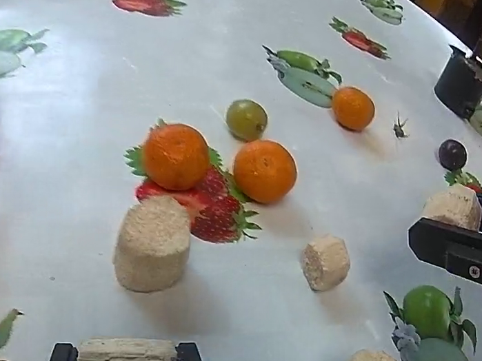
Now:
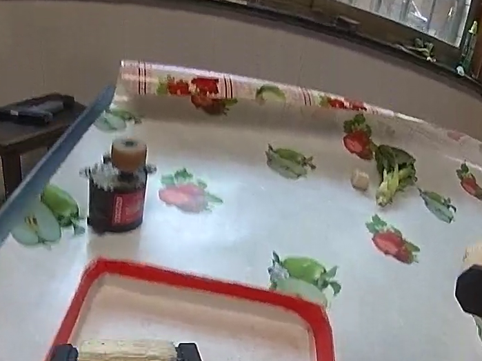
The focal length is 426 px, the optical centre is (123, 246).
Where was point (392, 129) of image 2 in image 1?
out of view
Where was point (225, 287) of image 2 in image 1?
out of view
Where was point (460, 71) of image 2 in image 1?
out of view
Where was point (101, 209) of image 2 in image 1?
out of view
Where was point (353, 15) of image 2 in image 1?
out of view
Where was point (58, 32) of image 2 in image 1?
out of view
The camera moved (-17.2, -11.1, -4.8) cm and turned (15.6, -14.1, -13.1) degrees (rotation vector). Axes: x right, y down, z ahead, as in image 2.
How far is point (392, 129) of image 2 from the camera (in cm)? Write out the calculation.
Match in image 1: out of view, so can't triangulate
Depth ≈ 60.6 cm
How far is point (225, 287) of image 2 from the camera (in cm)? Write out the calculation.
Match in image 1: out of view, so can't triangulate
Depth ≈ 34.5 cm
